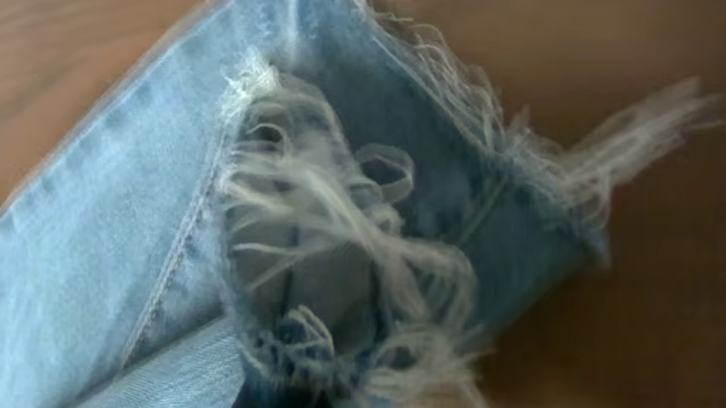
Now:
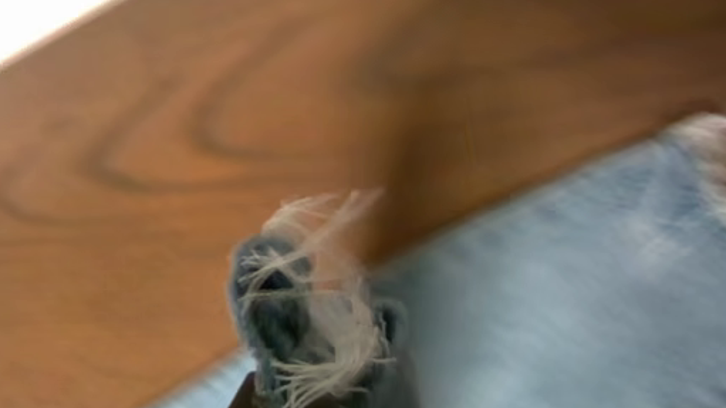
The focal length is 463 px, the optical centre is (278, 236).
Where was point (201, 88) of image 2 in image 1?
[85, 89]
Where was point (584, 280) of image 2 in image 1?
out of view
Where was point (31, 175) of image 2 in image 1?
out of view
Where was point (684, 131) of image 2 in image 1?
out of view
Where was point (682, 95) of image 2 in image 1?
out of view
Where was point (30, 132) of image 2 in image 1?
out of view
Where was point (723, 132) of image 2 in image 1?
out of view
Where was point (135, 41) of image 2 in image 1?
[28, 11]
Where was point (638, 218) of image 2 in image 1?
out of view
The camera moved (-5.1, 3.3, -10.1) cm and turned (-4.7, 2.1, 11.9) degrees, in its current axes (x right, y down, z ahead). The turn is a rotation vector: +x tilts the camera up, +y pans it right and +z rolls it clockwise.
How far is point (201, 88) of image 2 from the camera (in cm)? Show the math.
Match in image 1: (85, 89)
Lens distortion: small
Without the rotation = (85, 89) rotated by (4.7, -2.1, -11.9) degrees = (28, 91)
Disparity in x = 28 - 201 = -173 px
Pixels from centre = 28 - 278 = -250 px
Depth = (focal length * move right - pixels from centre * move ahead) / disparity = (463 * (-5.1) - (-250) * (-10.1)) / (-173) = (-2361.3 - 2525) / (-173) = -4886.3 / (-173) = 28.2 cm
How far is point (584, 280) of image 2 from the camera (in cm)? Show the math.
Match in image 1: out of view, so can't triangulate
Depth ~ 20.2 cm
